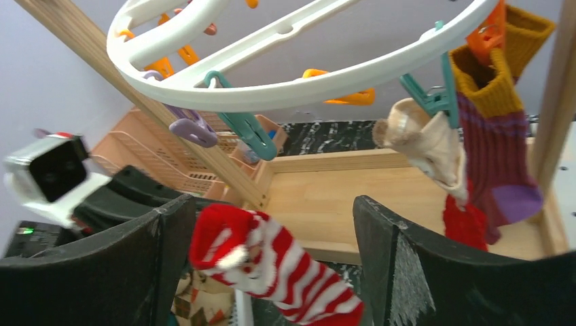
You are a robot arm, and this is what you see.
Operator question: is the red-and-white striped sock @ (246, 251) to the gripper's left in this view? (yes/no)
yes
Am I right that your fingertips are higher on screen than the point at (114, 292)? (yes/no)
yes
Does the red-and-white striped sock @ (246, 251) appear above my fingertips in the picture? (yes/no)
no
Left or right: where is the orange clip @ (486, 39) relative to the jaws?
right
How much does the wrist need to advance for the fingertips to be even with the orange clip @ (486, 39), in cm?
approximately 11.6 cm
